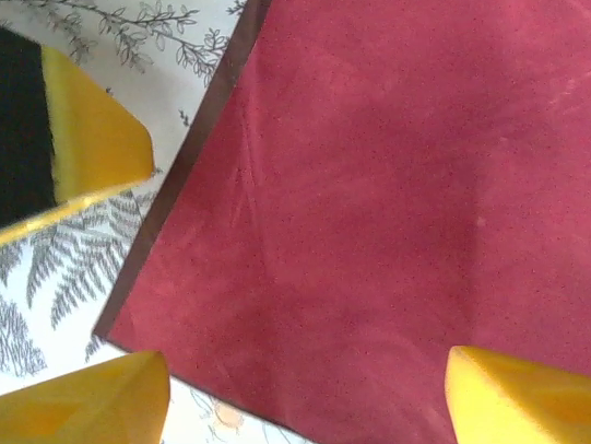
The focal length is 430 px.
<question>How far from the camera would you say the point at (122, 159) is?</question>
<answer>10.9 centimeters</answer>
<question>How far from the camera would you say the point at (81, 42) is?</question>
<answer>14.4 centimeters</answer>
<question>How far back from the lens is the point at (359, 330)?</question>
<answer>14.5 centimeters</answer>
